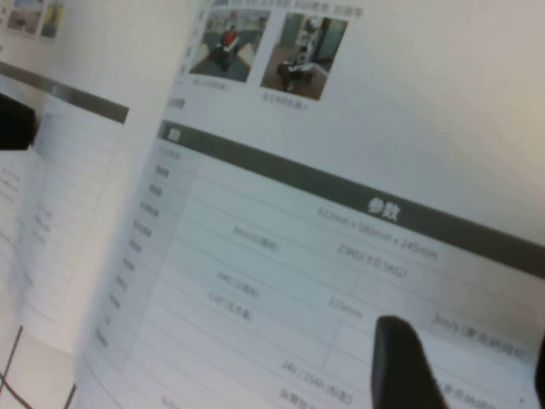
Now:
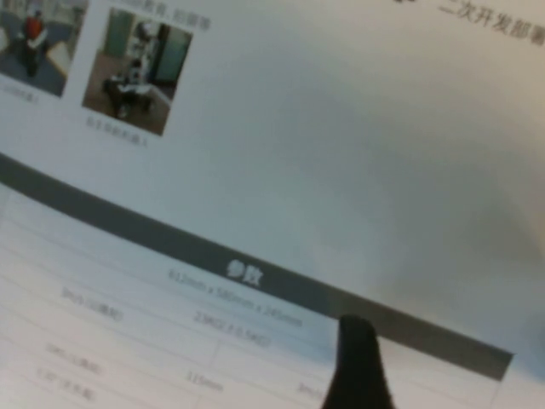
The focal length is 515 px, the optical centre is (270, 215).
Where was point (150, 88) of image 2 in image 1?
[312, 65]
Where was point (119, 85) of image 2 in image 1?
[289, 67]
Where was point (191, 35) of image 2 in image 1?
[346, 22]
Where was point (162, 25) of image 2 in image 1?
[324, 19]
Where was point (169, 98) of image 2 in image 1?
[327, 71]
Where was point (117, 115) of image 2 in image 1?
[286, 89]
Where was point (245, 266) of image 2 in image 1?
[385, 203]
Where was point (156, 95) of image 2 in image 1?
[316, 70]
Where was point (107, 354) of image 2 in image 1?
[263, 283]
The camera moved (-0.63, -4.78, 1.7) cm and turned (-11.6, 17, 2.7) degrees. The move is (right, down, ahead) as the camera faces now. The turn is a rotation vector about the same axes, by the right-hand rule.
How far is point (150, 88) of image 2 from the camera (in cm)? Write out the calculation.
Same point in image 1: (312, 65)
Lens distortion: small
Without the rotation = (312, 65) rotated by (11.6, -17, -2.7) degrees = (143, -61)
Parallax in y = -61 - 88 = -149 px
Pixels from centre = -61 - 215 = -276 px
Depth = (focal length * move down - pixels from centre * move ahead) / parallax = (515 * (-4.78) - (-276) * 1.7) / (-149) = (-2461.7 - (-469.2)) / (-149) = -1992.5 / (-149) = 13.4 cm
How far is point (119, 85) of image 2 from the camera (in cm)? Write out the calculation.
Same point in image 1: (289, 67)
Lens distortion: small
Without the rotation = (289, 67) rotated by (11.6, -17, -2.7) degrees = (117, -61)
Parallax in y = -61 - 85 = -146 px
Pixels from centre = -61 - 215 = -276 px
Depth = (focal length * move down - pixels from centre * move ahead) / parallax = (515 * (-4.78) - (-276) * 1.7) / (-146) = (-2461.7 - (-469.2)) / (-146) = -1992.5 / (-146) = 13.6 cm
